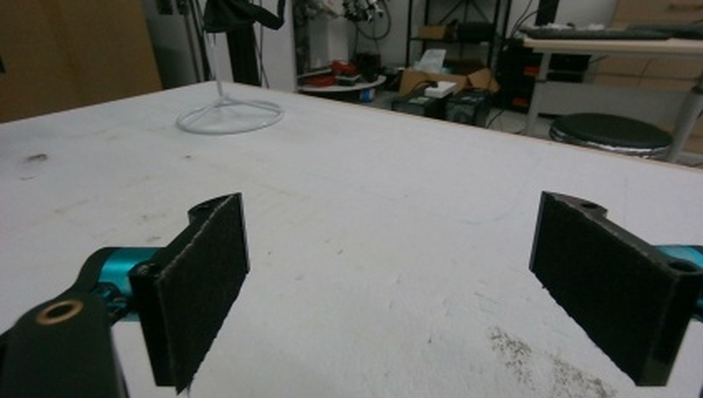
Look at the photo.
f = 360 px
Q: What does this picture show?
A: A robot gripper's two open black jaws are held over a mostly bare, scuffed white table in a cluttered workshop.
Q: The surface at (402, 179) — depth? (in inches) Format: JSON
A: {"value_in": 12.5}
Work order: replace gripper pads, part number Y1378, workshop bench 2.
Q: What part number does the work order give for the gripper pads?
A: Y1378
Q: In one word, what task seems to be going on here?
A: Unclear
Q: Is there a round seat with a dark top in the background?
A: Yes, on the right.
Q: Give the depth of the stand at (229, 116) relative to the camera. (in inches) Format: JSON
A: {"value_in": 19.2}
